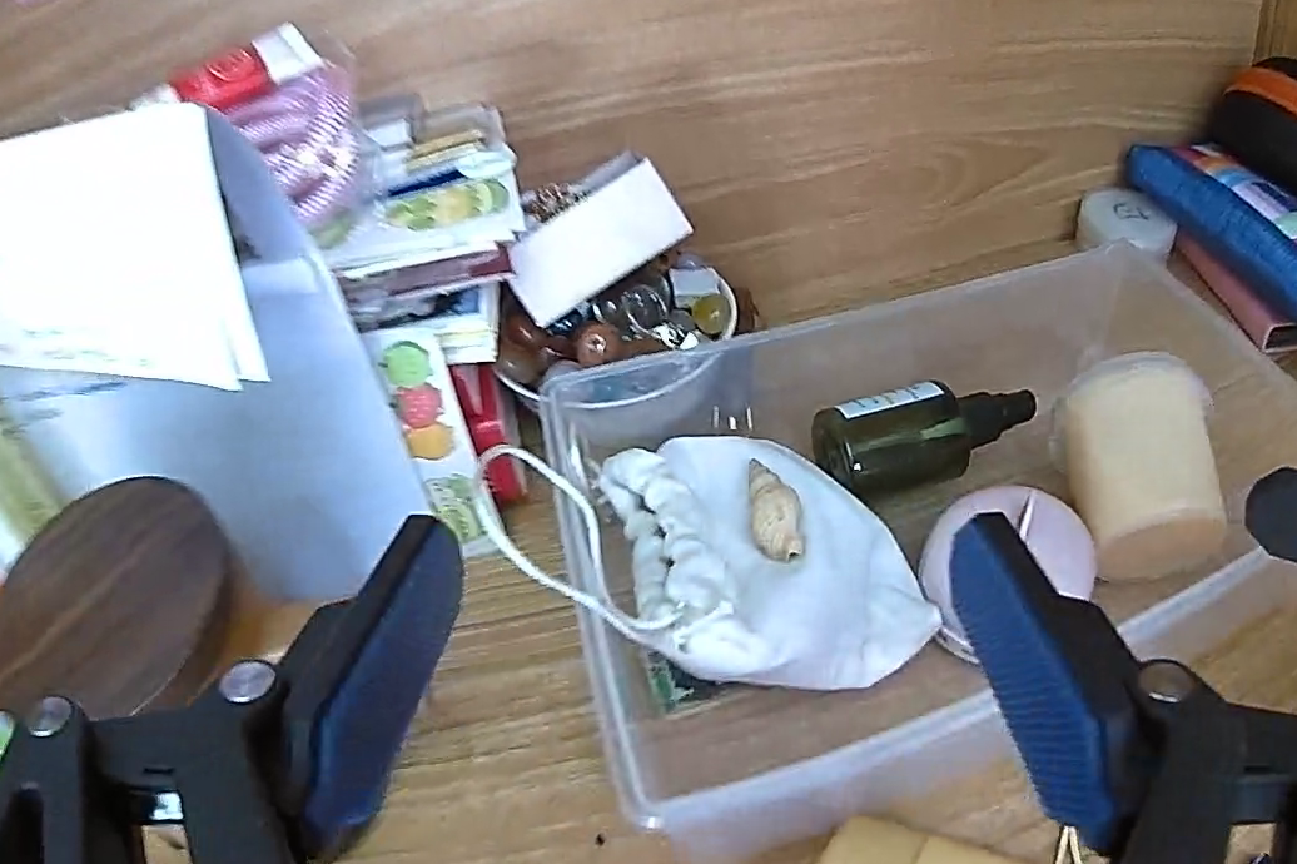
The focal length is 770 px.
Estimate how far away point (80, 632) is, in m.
0.132
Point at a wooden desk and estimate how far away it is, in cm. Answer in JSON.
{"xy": [485, 830], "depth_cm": 20.1}
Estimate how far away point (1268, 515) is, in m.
0.107
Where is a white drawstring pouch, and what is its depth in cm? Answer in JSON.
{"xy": [785, 580], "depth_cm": 21.8}
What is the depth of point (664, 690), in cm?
23.2
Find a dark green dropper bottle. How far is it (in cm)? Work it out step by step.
Location: (910, 438)
Edge pixels: (911, 386), (940, 482)
Size in the image = sqrt((940 - 911)^2 + (482 - 386)^2) = 100 px
Physical size ≈ 3.9 cm
Depth = focal length * physical size / size in the image = 770 * 3.9 / 100 = 30.0 cm
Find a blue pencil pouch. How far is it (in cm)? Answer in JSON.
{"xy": [1273, 242], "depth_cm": 33.3}
